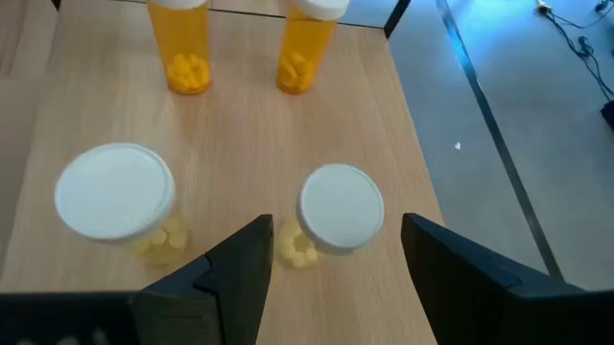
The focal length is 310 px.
How far across, left or right, is the cap at pixel <113, 197> from the jaws (inches)? Leave out the unit. Use signs: + is right.
-2.4
Along the direction of approach, how far does the yellow-orange medicine bottle at pixel <177, 15> lie ahead of the tips (inches)? Leave out the unit.
1.5
The yellow-orange medicine bottle at pixel <177, 15> right of the gripper? True or false?
False
